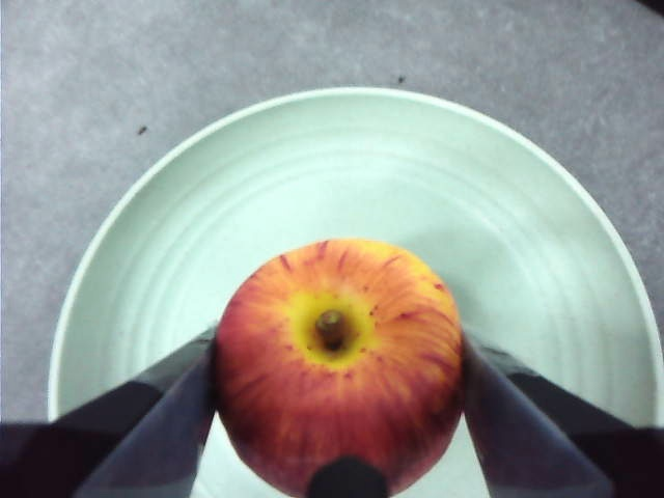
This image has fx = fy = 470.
### Between pixel <52, 18> and the plate at <311, 156>, which is at greater depth?
Pixel <52, 18>.

### I'm trying to figure out how much farther back pixel <453, 20> is than the apple at <337, 363>. Any idea? Answer in cm. No need to be exact.
Approx. 12 centimetres.

### Now find how far pixel <453, 20> is from the plate at <311, 156>. Answer in cm. No need to be exact.
Approx. 9 centimetres.

### Is pixel <583, 250> more distant from the camera than 20 centimetres? Yes or no?
No.

### Tell me the distance from the viewpoint to pixel <461, 84>. Answer in cm. No need to be exact.
Approx. 21 centimetres.

### What's the straight distance from pixel <293, 27> over to the apple at <337, 363>? Answer in cm. No need to be exact.
Approx. 18 centimetres.

### So how far away from us is pixel <449, 434> in this picture? Answer in cm. No need to be exact.
Approx. 11 centimetres.

### So which is further, pixel <381, 153> or pixel <293, 27>?
Pixel <293, 27>.

